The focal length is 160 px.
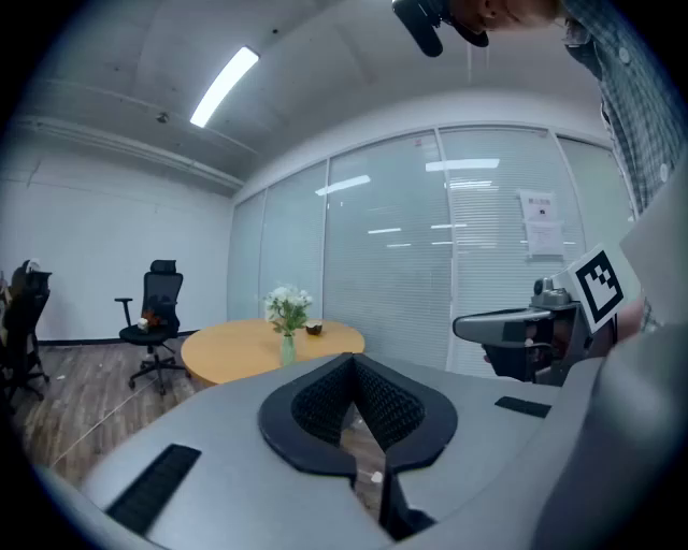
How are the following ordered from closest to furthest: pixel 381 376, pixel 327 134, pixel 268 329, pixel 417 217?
pixel 381 376 < pixel 268 329 < pixel 417 217 < pixel 327 134

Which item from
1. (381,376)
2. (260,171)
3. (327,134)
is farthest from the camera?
(260,171)

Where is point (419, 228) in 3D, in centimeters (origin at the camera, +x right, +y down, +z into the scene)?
(52.3, -33.2, 110.1)

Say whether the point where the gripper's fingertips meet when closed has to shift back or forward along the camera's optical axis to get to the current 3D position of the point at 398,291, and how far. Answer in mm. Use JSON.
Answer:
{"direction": "forward", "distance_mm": 1047}

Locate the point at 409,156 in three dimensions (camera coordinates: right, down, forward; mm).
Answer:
(514, -990, 1143)

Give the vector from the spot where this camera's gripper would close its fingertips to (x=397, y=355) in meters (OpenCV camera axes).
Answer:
(0.366, 0.561, 1.018)

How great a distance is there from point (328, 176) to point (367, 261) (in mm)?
998

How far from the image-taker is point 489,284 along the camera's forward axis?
2.818ft

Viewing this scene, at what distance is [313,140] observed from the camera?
1.666 metres

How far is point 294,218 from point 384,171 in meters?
1.057

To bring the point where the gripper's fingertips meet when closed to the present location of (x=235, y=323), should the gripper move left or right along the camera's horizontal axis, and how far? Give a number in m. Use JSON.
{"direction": "left", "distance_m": 0.791}

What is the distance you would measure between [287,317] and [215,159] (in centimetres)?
344.2

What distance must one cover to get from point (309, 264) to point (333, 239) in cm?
35.9

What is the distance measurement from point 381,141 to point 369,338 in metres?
1.773

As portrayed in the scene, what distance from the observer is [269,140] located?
215.8 cm

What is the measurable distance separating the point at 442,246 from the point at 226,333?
4.843ft

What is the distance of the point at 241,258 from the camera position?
223.1cm

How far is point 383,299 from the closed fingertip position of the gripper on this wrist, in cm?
113.8

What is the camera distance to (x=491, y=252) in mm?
857

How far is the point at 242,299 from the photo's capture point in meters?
2.160

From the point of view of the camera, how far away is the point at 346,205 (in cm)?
140.5

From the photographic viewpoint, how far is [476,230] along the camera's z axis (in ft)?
2.978

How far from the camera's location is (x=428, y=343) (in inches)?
40.54

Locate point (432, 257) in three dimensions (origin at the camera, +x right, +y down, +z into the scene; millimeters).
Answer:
(590, -116, 1053)

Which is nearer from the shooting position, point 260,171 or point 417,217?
point 417,217

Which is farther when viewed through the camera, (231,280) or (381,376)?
(231,280)
